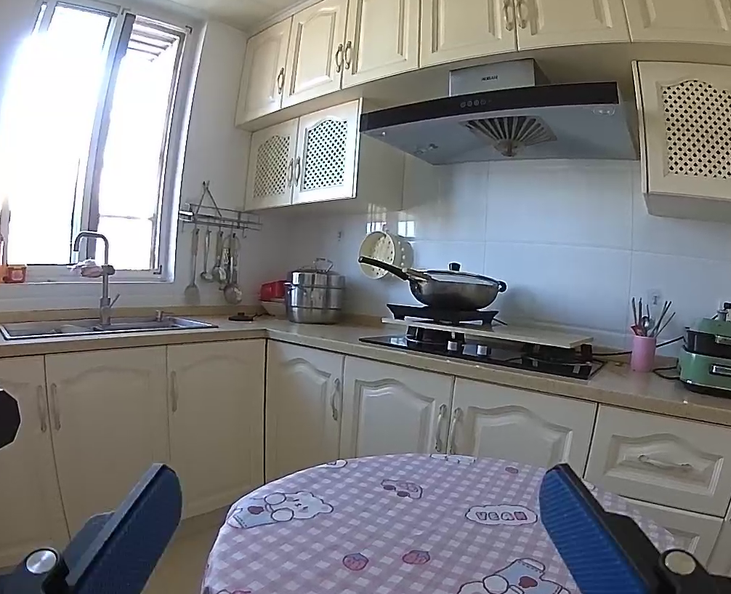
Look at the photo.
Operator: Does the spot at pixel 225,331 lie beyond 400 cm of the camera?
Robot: No.
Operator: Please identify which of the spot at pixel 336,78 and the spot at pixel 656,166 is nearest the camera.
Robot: spot at pixel 656,166
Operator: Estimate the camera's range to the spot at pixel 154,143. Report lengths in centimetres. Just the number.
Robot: 199
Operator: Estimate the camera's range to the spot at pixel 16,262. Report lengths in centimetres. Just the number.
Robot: 146
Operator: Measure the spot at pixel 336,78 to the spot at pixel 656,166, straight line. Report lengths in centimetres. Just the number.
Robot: 126
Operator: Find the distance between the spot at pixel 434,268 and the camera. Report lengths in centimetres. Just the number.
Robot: 190
